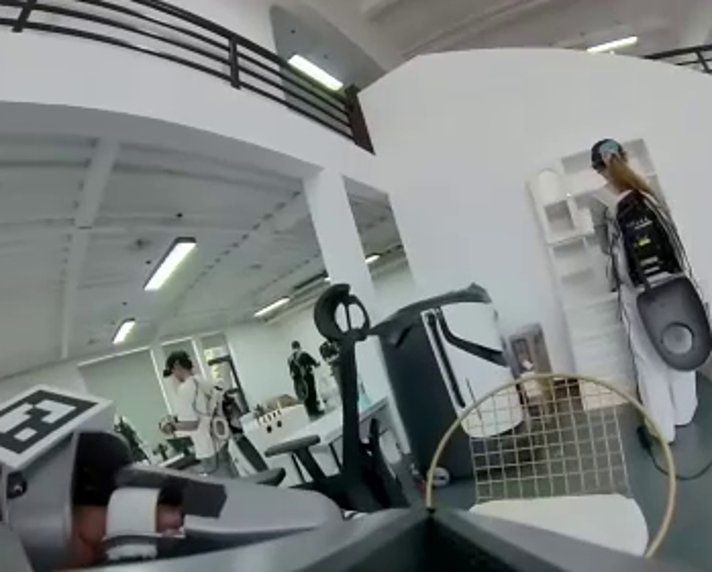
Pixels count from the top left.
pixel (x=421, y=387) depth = 1.54 m
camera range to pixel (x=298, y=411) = 4.64 m
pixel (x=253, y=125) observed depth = 2.15 m
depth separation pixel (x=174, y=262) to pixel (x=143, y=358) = 2.54 m
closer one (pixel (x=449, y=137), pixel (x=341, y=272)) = Pixel (x=341, y=272)
